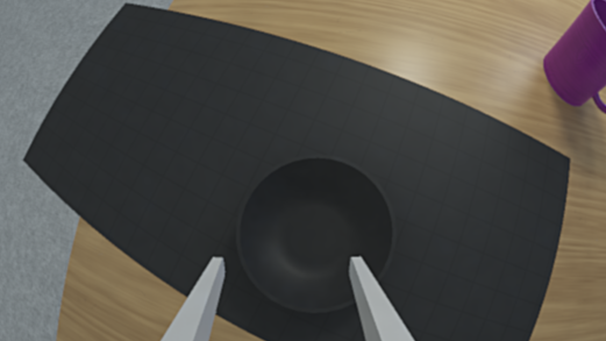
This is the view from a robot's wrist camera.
With respect to the gripper, is the mug located at 593,57 located on the left or on the right?
Right

Along the gripper's pointing direction, how far is the fingertip plane from the mug located at 593,57?
6.4 centimetres

For the fingers to point straight at the spot at 596,192, how much horizontal and vertical travel is needed?
Right: 33.5 centimetres, then up: 0.2 centimetres

what correction lines the end effector up with the spot at 605,34? horizontal and vertical
Right: 29.4 centimetres, then up: 16.3 centimetres

Measured only along the gripper's pointing direction, how far away from the fingertips is the spot at 118,224?
9.5 centimetres

need to line the fingers up with the spot at 118,224, which way, left or right?
Left

With 2 centimetres more along my pointing direction, would I still be short of the spot at 605,34? Yes or no?
Yes

In the wrist-mounted camera's frame, is an up or a down shift needed to point at the mug located at 593,57?
Up

